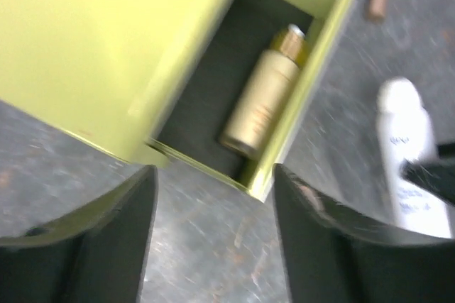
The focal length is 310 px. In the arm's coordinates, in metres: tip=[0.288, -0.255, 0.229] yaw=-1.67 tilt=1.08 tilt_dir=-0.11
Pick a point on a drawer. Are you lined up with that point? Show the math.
Drawer: pixel (128, 70)
Where the gripper would land, going straight down: (213, 185)
Error right in the image ≈ -0.053 m
Error up in the image ≈ 0.065 m
Image right, in the arm's axes = (cos(yaw), sin(yaw)) = (cos(-1.67), sin(-1.67)) = (-0.099, -0.995)
Image up, in the arm's axes = (-sin(yaw), cos(yaw)) = (0.995, -0.099)
Move = error right × image right + error up × image up = -0.053 × (-0.099, -0.995) + 0.065 × (0.995, -0.099) = (0.070, 0.046) m
Goal = tip + move = (0.288, -0.255) + (0.070, 0.046) = (0.358, -0.209) m
Length of the move = √(0.070² + 0.046²) = 0.084 m
Lined up (within 0.02 m)? 0.084 ≥ 0.02, so no
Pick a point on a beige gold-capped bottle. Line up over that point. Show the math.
Beige gold-capped bottle: pixel (282, 58)
Where the gripper would land, going straight down: (213, 185)
Error right in the image ≈ 0.074 m
Error up in the image ≈ 0.132 m
Image right, in the arm's axes = (cos(yaw), sin(yaw)) = (cos(-1.67), sin(-1.67)) = (-0.099, -0.995)
Image up, in the arm's axes = (-sin(yaw), cos(yaw)) = (0.995, -0.099)
Move = error right × image right + error up × image up = 0.074 × (-0.099, -0.995) + 0.132 × (0.995, -0.099) = (0.124, -0.087) m
Goal = tip + move = (0.288, -0.255) + (0.124, -0.087) = (0.412, -0.342) m
Length of the move = √(0.124² + (-0.087)²) = 0.151 m
Lined up to begin with (within 0.02 m)? 0.151 ≥ 0.02, so no
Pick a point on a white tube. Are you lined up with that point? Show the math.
White tube: pixel (404, 125)
Where the gripper would land, going straight down: (213, 185)
Error right in the image ≈ 0.165 m
Error up in the image ≈ 0.047 m
Image right, in the arm's axes = (cos(yaw), sin(yaw)) = (cos(-1.67), sin(-1.67)) = (-0.099, -0.995)
Image up, in the arm's axes = (-sin(yaw), cos(yaw)) = (0.995, -0.099)
Move = error right × image right + error up × image up = 0.165 × (-0.099, -0.995) + 0.047 × (0.995, -0.099) = (0.030, -0.169) m
Goal = tip + move = (0.288, -0.255) + (0.030, -0.169) = (0.318, -0.424) m
Length of the move = √(0.030² + (-0.169)²) = 0.172 m
Lined up (within 0.02 m)? 0.172 ≥ 0.02, so no
